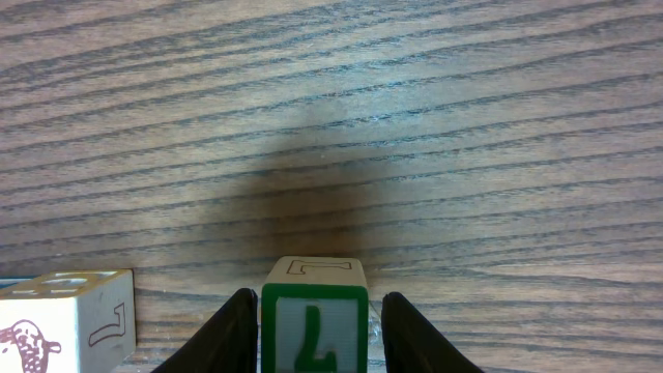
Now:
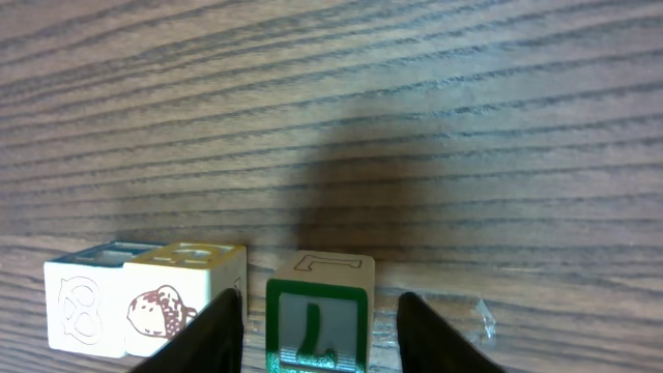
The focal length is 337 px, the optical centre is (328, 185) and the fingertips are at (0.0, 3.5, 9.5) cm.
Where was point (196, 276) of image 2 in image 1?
[61, 306]
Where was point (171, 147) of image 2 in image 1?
[43, 170]
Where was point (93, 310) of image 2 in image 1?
out of view
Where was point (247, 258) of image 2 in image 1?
[133, 282]
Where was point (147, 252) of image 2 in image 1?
[11, 286]
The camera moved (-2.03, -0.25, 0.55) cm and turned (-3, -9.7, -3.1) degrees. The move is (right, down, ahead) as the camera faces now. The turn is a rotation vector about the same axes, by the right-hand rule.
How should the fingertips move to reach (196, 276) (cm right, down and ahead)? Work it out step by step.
Match in image 1: (61, 306)
Lens distortion: small
Corrected for the turn = (61, 306) rotated by (3, 9.7, 3.1) degrees = (142, 263)
Disparity in x = 142 − 196 = -54 px
Pixels from centre = 142 − 328 = -186 px
Depth = (focal length × move right − pixels from centre × move ahead) / disparity = (337 × (-2.03) − (-186) × 0.55) / (-54) = (-684.11 − (-102.3)) / (-54) = -581.81 / (-54) = 10.8 cm
Right of the camera = (x − centre x) × depth / focal length = (196 − 328) × 10.8 / 337 = -4.2 cm
Down from the camera = (y − centre y) × depth / focal length = (276 − 185) × 10.8 / 337 = 2.9 cm
From the fingertips = (right, down, depth) − fingertips = (-4.2, 2.9, 10.8) − (0.0, 3.5, 9.5) = (-4.2, -0.6, 1.3) cm
Between the fingers? maybe
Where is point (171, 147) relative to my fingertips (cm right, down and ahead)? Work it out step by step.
Match in image 1: (43, 170)
Lens distortion: small
Corrected for the turn = (43, 170) rotated by (3, 9.7, 3.1) degrees = (130, 143)
Disparity in x = 130 − 171 = -41 px
Pixels from centre = 130 − 328 = -198 px
Depth = (focal length × move right − pixels from centre × move ahead) / disparity = (337 × (-2.03) − (-198) × 0.55) / (-41) = (-684.11 − (-108.9)) / (-41) = -575.21 / (-41) = 14.0 cm
Right of the camera = (x − centre x) × depth / focal length = (171 − 328) × 14.0 / 337 = -6.5 cm
Down from the camera = (y − centre y) × depth / focal length = (147 − 185) × 14.0 / 337 = -1.6 cm
From the fingertips = (right, down, depth) − fingertips = (-6.5, -1.6, 14.0) − (0.0, 3.5, 9.5) = (-6.5, -5.1, 4.5) cm
Between the fingers? no
